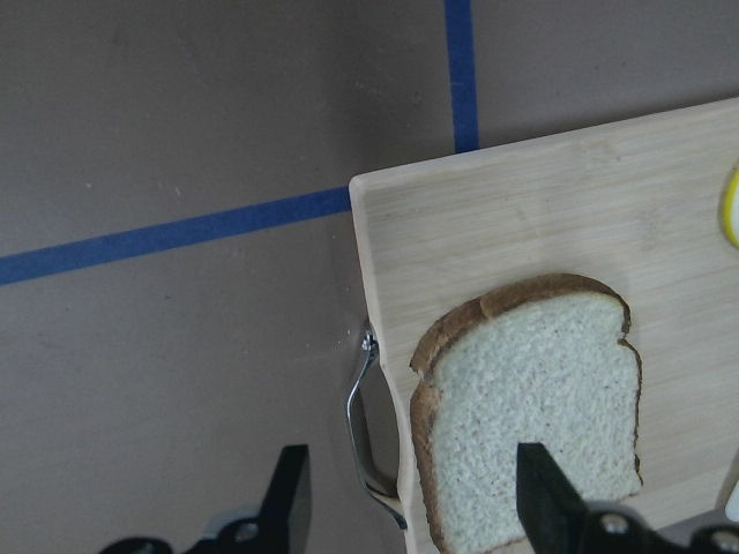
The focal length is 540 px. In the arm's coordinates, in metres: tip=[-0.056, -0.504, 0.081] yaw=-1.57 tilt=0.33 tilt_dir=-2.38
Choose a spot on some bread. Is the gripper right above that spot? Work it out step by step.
Bread: pixel (532, 362)
Going straight down, the gripper lands at: (356, 351)
Offset right in the image: about 0.070 m
Offset up in the image: about -0.004 m
Image right, in the arm's axes = (cos(yaw), sin(yaw)) = (cos(-1.57), sin(-1.57)) = (0.001, -1.000)
Image up, in the arm's axes = (-sin(yaw), cos(yaw)) = (1.000, 0.001)
Move = offset right * image right + offset up * image up = 0.070 * (0.001, -1.000) + (-0.004) * (1.000, 0.001) = (-0.004, -0.070) m
Goal = tip + move = (-0.056, -0.504) + (-0.004, -0.070) = (-0.060, -0.574) m
Length of the move = sqrt((-0.004)^2 + (-0.070)^2) = 0.070 m
Lined up (within 0.02 m)? 0.070 >= 0.02, so no
